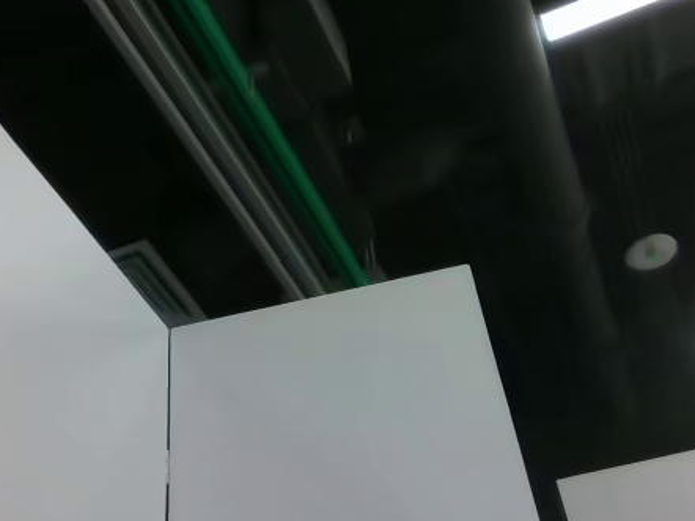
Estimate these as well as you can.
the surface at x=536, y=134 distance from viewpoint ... 282.1 centimeters
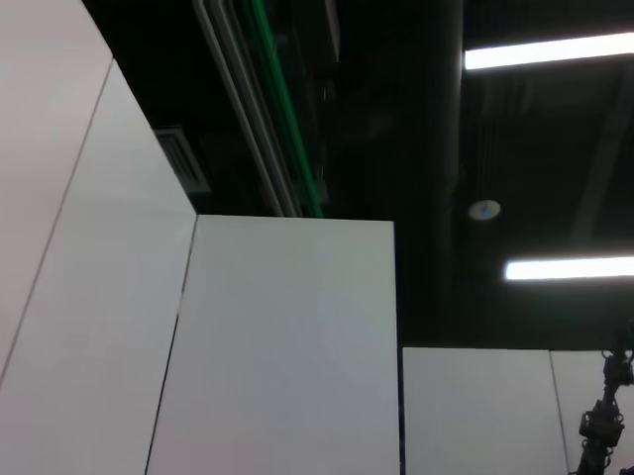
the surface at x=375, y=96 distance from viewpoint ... 295.1 centimeters
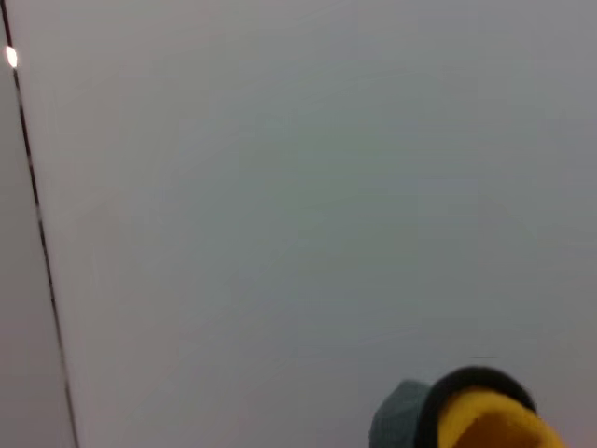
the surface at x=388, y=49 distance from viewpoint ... 42.9 centimeters
